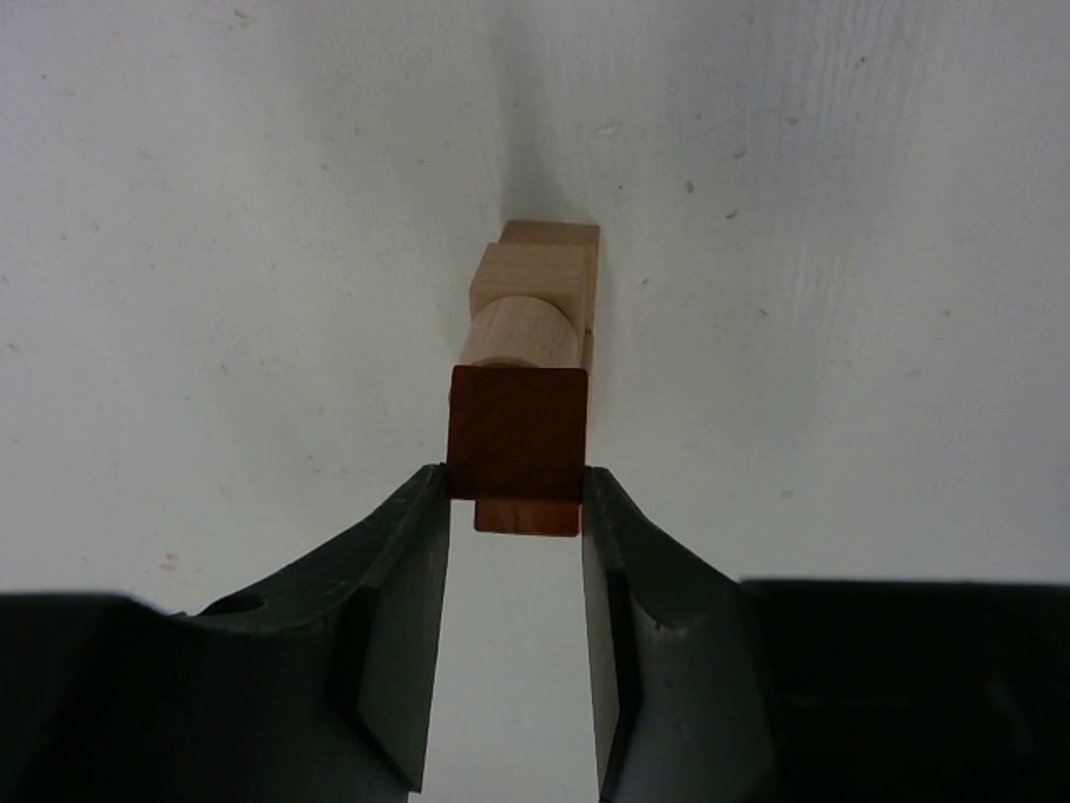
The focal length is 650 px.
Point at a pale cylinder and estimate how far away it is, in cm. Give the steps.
Pixel: (519, 330)
Opposite edges: (471, 330), (576, 333)
Span in the image = √((576 - 471)² + (333 - 330)²) = 105 px
Actual span ≈ 2.8 cm
Distance from the camera = focal length × actual span / span in the image = 650 × 2.8 / 105 = 17.3 cm
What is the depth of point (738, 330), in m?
0.23
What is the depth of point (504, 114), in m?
0.19
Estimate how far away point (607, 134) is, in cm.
19.1
